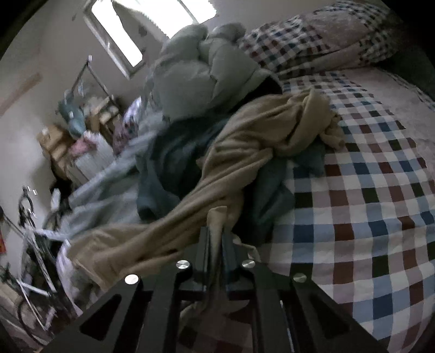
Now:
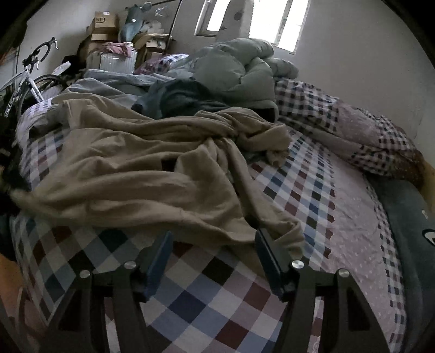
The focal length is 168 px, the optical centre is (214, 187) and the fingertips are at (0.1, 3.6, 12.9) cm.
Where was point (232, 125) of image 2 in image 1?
[261, 148]
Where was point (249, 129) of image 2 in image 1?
[284, 132]
